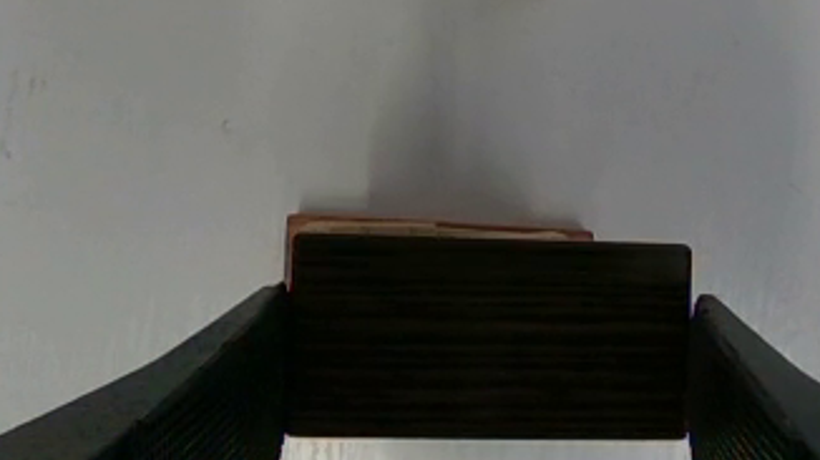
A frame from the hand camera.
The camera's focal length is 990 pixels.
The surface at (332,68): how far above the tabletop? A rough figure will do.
~0 cm
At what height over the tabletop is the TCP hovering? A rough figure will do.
~15 cm
